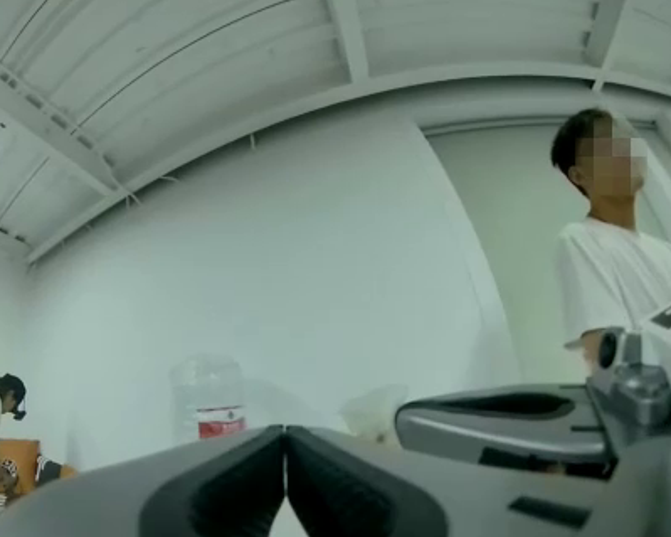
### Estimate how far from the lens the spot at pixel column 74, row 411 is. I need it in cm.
Around 100.5 cm.

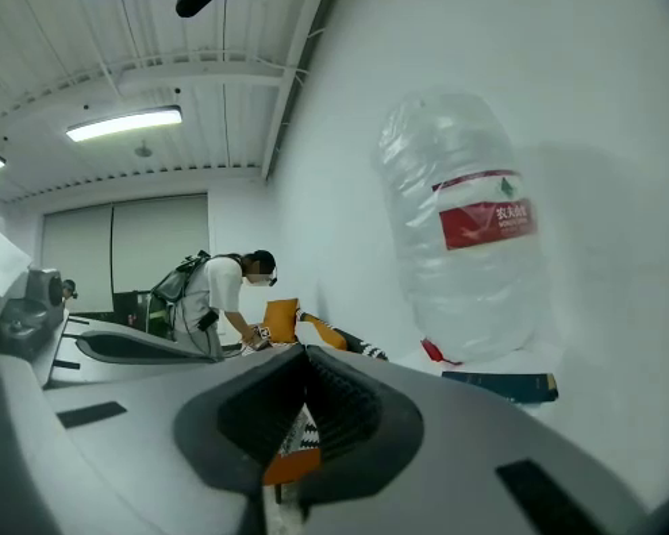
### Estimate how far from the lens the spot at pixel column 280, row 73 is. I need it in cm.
Around 125.1 cm.

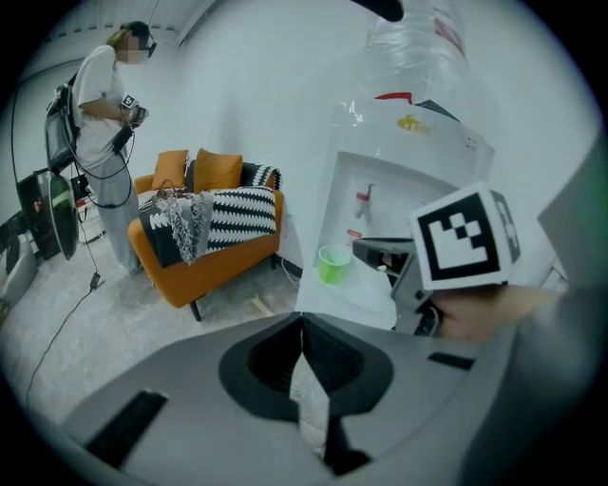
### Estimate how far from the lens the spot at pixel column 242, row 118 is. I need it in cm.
Around 70.3 cm.

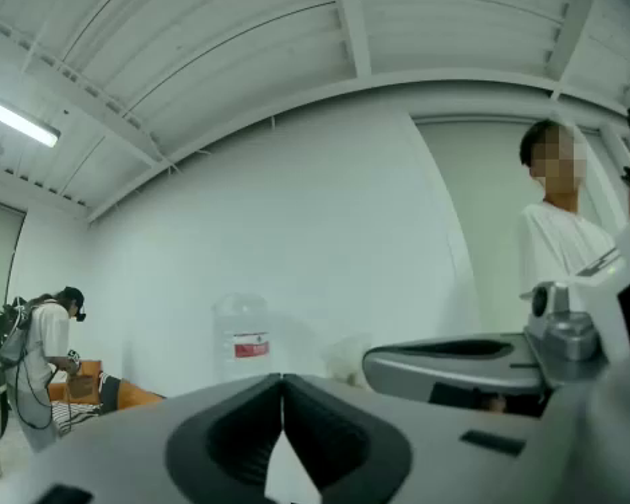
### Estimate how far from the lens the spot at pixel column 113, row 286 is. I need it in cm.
Around 152.4 cm.

